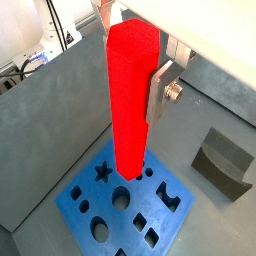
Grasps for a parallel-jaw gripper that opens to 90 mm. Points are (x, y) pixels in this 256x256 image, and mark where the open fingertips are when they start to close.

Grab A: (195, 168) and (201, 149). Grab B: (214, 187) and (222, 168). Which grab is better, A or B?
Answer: B

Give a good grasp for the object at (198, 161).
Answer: [[215, 190], [221, 166]]

